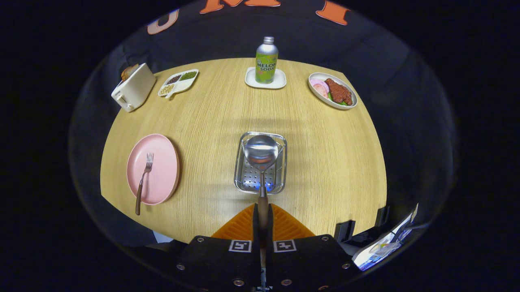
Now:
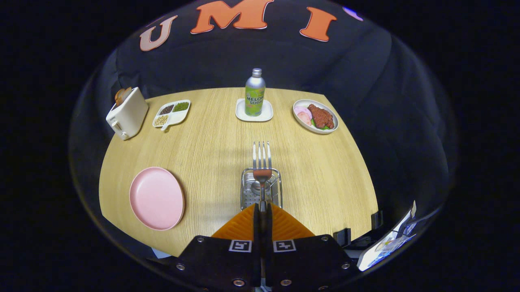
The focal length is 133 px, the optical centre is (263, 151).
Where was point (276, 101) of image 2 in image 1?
[290, 72]
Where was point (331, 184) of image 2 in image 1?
[344, 164]
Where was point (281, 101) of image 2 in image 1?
[296, 72]
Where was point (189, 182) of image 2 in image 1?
[187, 148]
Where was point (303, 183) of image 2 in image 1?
[312, 159]
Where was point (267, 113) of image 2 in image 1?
[279, 81]
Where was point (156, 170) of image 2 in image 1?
[155, 138]
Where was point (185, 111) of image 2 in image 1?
[192, 79]
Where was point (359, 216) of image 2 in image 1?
[367, 208]
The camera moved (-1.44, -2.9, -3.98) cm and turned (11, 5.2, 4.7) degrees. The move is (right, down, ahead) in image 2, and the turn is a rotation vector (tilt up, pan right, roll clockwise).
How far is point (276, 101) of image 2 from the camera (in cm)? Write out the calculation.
Same point in image 1: (290, 72)
Lens distortion: too large to triangulate
Depth ~ 52.8 cm
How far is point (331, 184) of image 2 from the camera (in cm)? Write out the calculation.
Same point in image 1: (344, 164)
Lens distortion: too large to triangulate
Depth ~ 34.4 cm
